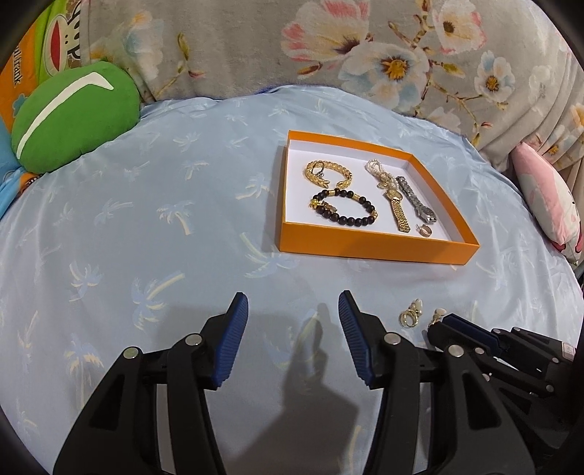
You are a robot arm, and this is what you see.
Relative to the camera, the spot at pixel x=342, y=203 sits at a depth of 0.239 metres.
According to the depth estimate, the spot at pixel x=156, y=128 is 0.323 metres from the camera.
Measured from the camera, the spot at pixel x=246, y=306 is 0.114 metres away.
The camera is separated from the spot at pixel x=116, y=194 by 0.205 metres.
